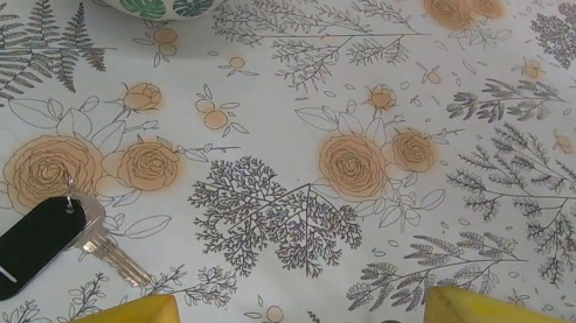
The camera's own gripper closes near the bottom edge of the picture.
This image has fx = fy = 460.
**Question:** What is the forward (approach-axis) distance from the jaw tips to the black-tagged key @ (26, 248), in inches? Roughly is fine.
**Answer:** About 3 inches

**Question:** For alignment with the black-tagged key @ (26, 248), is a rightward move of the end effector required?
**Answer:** Nope

